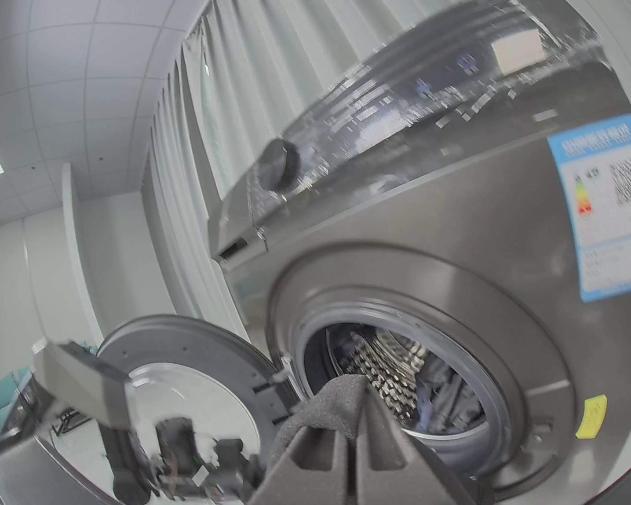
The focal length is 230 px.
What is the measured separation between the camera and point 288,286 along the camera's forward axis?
0.321 meters

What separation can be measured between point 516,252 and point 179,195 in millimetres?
2107

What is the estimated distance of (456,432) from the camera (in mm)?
267

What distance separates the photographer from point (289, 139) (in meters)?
0.238

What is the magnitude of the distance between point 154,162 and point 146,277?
1.920 metres

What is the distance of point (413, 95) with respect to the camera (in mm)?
132

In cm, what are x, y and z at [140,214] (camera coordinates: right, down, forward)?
(-306.1, -67.3, 351.1)

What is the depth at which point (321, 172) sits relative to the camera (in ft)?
0.666

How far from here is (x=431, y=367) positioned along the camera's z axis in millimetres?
380

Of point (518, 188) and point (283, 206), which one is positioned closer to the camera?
point (518, 188)

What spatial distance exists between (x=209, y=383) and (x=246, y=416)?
8.7 centimetres

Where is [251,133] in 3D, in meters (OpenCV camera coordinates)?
(-0.348, -0.620, 1.124)

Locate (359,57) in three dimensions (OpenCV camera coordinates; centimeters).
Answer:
(13.6, -71.3, 67.5)

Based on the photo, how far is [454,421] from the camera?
0.900 feet

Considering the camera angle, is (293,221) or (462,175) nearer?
(462,175)

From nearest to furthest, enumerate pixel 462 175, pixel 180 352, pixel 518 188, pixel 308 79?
pixel 518 188 < pixel 462 175 < pixel 180 352 < pixel 308 79

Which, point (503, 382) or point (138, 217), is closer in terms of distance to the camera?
point (503, 382)

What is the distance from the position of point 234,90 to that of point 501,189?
4.920 ft

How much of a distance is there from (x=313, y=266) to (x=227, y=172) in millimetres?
1301

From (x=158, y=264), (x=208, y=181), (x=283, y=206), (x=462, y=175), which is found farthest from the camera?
(x=158, y=264)

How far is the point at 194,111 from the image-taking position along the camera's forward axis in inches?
54.95

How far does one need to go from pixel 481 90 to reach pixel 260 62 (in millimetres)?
1297

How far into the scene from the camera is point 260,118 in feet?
3.478
